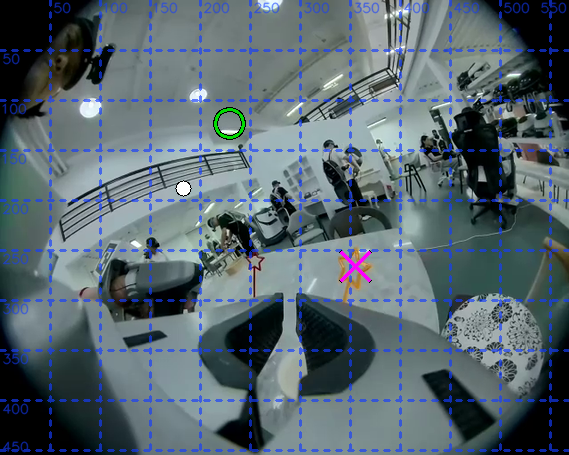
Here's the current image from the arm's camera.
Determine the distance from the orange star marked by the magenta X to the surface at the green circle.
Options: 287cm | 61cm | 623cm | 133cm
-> 623cm
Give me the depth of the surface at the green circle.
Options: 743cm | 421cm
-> 421cm
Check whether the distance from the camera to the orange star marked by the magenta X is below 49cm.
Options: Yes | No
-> Yes
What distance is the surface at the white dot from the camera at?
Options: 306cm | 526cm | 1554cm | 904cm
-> 306cm
